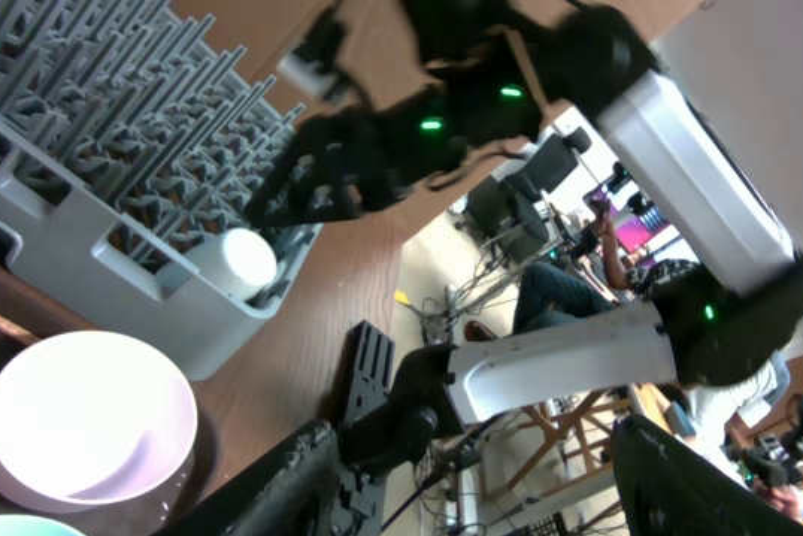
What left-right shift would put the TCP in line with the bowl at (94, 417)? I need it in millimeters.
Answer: Left: 269 millimeters
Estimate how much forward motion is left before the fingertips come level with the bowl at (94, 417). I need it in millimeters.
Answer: 190 millimeters
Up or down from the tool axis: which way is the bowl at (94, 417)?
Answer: Down
